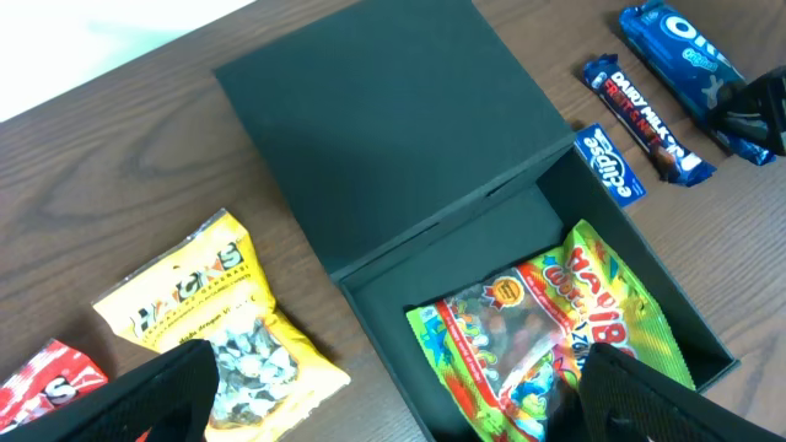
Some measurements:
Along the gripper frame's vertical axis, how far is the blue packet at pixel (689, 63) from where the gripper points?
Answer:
Up 4.3 cm.
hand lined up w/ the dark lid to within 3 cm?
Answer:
Yes.
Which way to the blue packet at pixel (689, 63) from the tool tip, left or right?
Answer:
Right.
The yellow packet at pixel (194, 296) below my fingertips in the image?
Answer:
No.
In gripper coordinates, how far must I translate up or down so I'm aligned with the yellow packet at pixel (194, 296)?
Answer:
Down 9.8 cm.
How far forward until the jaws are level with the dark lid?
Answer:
21.9 cm.
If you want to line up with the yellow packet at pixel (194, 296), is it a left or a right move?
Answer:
Left.
